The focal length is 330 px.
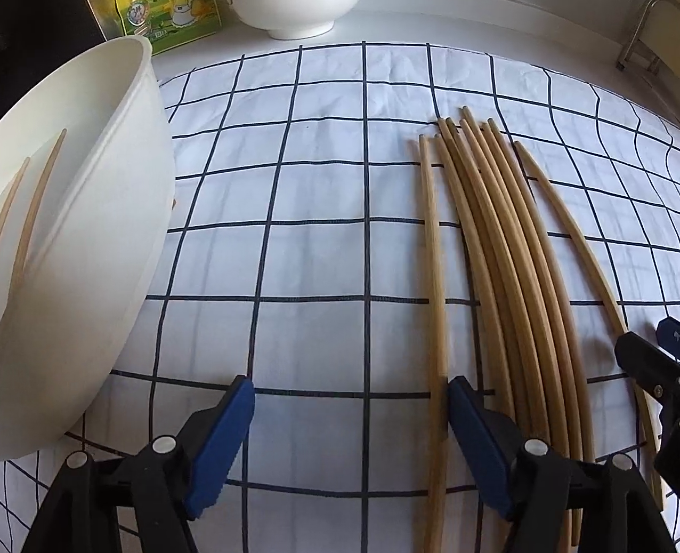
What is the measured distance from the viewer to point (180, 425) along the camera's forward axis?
0.116m

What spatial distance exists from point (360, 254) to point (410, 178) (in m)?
0.052

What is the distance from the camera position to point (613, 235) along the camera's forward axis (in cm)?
14.5

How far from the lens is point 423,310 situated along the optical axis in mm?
131

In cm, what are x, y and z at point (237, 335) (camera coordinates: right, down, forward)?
(-4.4, 2.5, 13.2)

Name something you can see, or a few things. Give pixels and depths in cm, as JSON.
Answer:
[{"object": "white tub", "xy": [99, 286], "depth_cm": 9.3}, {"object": "white checked cloth", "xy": [324, 205], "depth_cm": 15.7}]

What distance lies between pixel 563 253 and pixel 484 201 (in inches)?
2.01

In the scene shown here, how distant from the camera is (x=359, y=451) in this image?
109 millimetres

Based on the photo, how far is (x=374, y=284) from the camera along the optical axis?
13.8 centimetres

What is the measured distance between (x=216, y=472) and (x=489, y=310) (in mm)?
118

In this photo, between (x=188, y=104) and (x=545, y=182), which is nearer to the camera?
(x=545, y=182)

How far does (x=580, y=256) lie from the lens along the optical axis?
0.459 ft

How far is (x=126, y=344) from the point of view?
0.133 m

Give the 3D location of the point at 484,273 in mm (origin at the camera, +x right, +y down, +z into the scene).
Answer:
(63, -2, 134)

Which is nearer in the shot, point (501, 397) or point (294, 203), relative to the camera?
point (501, 397)

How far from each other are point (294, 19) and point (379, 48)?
0.092 metres

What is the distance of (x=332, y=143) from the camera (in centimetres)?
17.6

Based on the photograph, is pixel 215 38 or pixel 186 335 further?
pixel 215 38
